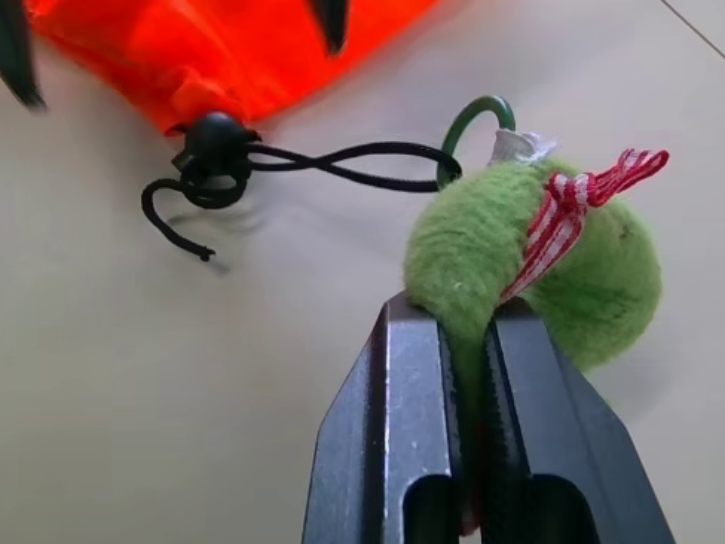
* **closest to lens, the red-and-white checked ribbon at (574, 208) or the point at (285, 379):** The red-and-white checked ribbon at (574, 208)
